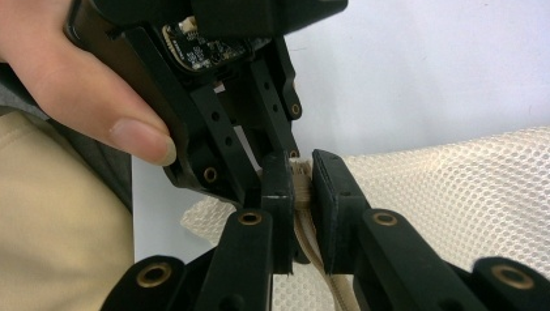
i need the depth for the point at (234, 254)
Write numbers in words.
seven centimetres
i need the depth for the point at (123, 99)
Write numbers in words.
seven centimetres
i need the depth for the point at (85, 98)
Write numbers in words.
seven centimetres
i need the depth for the point at (38, 152)
Write numbers in words.
twenty-one centimetres
i need the depth for the point at (165, 187)
Write numbers in words.
seventeen centimetres
i need the depth for the point at (327, 254)
Write numbers in words.
nine centimetres
What's the 3D distance the point at (38, 152) to the point at (169, 92)? Write numbers in words.
nineteen centimetres
Let me know the depth of the point at (169, 92). Write numbers in words.
eight centimetres
